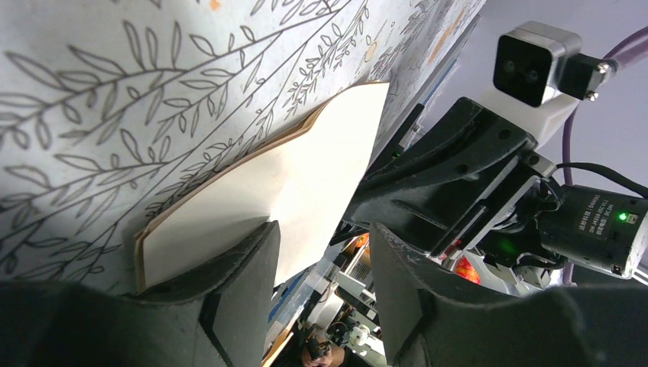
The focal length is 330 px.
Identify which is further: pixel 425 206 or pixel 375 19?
pixel 425 206

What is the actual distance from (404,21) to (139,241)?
0.147 m

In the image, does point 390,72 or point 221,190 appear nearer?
point 221,190

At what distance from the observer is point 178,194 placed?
0.075 m

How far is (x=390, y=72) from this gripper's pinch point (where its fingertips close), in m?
0.106

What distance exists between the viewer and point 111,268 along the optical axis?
0.069 meters

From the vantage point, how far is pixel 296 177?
0.134 metres

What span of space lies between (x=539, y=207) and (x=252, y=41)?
0.868 feet

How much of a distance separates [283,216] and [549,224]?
0.213 m

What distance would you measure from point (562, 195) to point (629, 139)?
1.408ft

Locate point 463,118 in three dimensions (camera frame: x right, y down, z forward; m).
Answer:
(0.095, -0.047, 0.225)

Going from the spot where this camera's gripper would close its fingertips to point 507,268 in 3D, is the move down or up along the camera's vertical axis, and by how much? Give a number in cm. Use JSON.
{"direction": "down", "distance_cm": 5.9}

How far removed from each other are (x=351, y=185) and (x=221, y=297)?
4.82 inches

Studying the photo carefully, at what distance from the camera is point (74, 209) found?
52mm

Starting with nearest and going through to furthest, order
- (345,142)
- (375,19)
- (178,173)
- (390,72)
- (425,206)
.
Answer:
1. (178,173)
2. (375,19)
3. (345,142)
4. (390,72)
5. (425,206)

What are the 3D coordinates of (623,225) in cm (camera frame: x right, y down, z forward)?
(19.7, 2.6, 21.4)

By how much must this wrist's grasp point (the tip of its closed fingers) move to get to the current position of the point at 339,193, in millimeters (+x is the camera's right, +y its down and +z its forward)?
(10, -15, 33)

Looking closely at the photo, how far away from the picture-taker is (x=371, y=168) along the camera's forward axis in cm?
37.8

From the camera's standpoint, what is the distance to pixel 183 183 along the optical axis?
7.4 cm

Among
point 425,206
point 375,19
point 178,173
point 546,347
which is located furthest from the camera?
point 425,206

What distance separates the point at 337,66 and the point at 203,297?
87 millimetres

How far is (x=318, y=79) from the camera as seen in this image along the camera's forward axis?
4.23 inches

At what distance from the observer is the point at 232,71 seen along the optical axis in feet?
0.220

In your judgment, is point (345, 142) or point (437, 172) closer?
point (345, 142)

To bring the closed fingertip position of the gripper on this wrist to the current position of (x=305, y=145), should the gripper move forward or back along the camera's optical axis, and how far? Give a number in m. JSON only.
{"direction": "back", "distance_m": 0.026}

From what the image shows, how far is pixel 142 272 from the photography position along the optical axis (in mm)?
77

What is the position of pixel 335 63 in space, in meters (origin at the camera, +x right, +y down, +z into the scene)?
(0.004, -0.042, 0.112)
